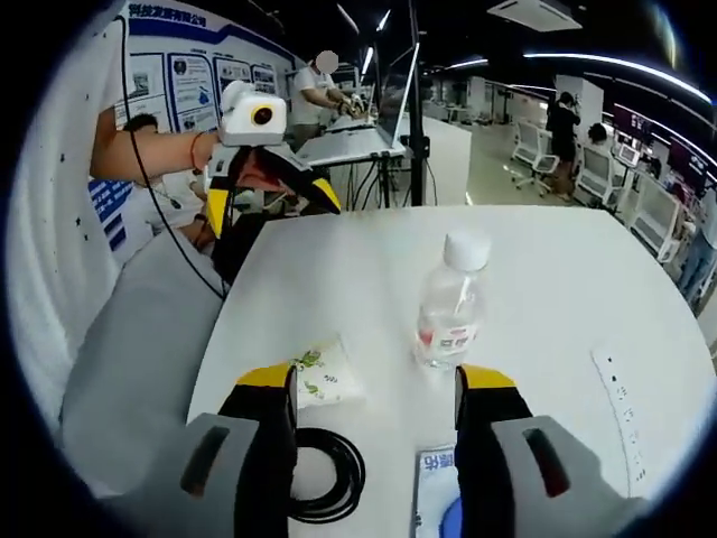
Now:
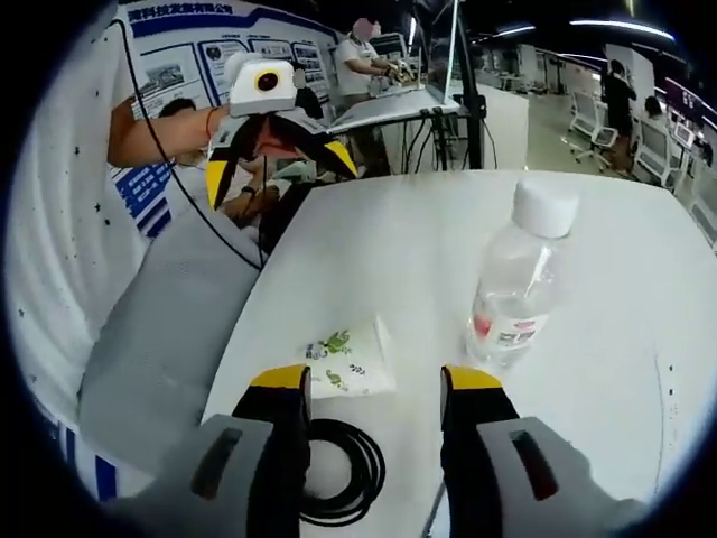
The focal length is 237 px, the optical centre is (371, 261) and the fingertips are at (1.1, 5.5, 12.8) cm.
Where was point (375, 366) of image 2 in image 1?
[346, 375]
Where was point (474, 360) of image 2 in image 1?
[423, 367]
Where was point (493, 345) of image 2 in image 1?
[437, 351]
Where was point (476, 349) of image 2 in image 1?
[423, 357]
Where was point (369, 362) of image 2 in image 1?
[340, 372]
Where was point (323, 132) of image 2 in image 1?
[308, 170]
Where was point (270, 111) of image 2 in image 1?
[260, 144]
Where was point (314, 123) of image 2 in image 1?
[298, 160]
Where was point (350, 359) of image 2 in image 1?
[323, 370]
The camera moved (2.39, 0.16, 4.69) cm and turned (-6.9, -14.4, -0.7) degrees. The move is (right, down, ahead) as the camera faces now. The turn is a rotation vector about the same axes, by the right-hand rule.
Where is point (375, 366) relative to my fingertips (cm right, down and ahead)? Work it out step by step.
Same point in image 1: (346, 375)
Lens distortion: too large to triangulate
Depth by eye ≈ 16.6 cm
Right of the camera ≈ 0.3 cm
Down from the camera ≈ 8.0 cm
From the fingertips = (right, down, depth) - fingertips = (0.3, 8.0, 16.6) - (1.1, 5.5, 12.8) = (-0.8, 2.5, 3.8) cm
If I closed now, would that point be between the fingertips? no
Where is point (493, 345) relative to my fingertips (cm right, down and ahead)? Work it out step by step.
Same point in image 1: (437, 351)
Lens distortion: too large to triangulate
Depth by eye ≈ 13.7 cm
Right of the camera ≈ 8.2 cm
Down from the camera ≈ 5.7 cm
From the fingertips = (right, down, depth) - fingertips = (8.2, 5.7, 13.7) - (1.1, 5.5, 12.8) = (7.1, 0.2, 0.9) cm
If I closed now, would that point be between the fingertips? no
